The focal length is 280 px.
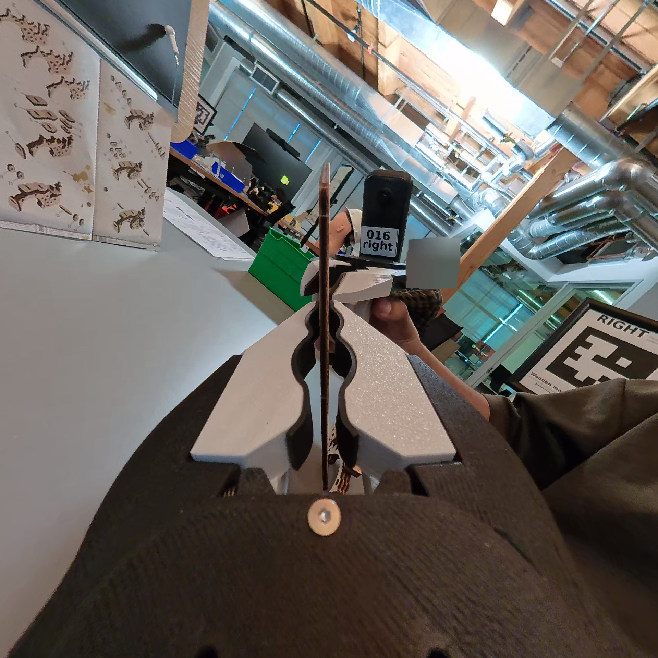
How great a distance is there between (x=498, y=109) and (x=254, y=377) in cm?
324.1

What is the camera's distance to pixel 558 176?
2549 millimetres

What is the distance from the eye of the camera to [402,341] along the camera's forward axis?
30.0cm

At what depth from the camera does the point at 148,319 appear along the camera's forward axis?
244 millimetres

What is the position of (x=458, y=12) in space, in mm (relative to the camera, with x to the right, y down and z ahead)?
(952, -2338, 2037)

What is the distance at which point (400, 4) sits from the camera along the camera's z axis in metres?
2.142

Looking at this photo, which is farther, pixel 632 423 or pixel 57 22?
pixel 632 423

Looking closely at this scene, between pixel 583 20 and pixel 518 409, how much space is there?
139.84 inches

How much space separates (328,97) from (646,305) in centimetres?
518.2

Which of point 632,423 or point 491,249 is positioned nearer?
point 632,423

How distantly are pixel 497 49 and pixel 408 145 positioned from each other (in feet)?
7.948

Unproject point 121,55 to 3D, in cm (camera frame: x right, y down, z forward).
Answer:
(-21.0, -27.8, 28.0)

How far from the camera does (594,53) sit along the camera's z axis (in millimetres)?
2292

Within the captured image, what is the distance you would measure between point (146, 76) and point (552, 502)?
2.085 feet

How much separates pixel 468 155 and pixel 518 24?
1.612 meters

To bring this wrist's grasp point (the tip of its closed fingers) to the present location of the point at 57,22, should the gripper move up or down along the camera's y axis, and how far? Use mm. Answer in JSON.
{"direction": "up", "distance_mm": 225}

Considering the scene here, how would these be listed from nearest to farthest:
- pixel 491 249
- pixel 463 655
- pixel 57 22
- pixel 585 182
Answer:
1. pixel 463 655
2. pixel 57 22
3. pixel 585 182
4. pixel 491 249

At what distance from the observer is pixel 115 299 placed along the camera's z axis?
236 mm

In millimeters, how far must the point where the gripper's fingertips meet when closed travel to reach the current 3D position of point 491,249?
3176

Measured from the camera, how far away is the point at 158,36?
312 mm

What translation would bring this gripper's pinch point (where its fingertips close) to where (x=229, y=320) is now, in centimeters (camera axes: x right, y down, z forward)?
(-12.4, 0.4, 19.2)

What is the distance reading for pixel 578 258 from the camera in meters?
3.561

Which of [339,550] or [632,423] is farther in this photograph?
[632,423]

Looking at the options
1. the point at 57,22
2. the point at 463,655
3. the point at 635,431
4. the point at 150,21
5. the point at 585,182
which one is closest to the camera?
the point at 463,655

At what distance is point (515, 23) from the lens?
2389 mm

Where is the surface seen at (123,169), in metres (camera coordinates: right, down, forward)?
(-0.221, -0.172, 0.297)

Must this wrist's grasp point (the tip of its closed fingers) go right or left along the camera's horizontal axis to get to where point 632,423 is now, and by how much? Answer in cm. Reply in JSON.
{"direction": "right", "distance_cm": 33.9}
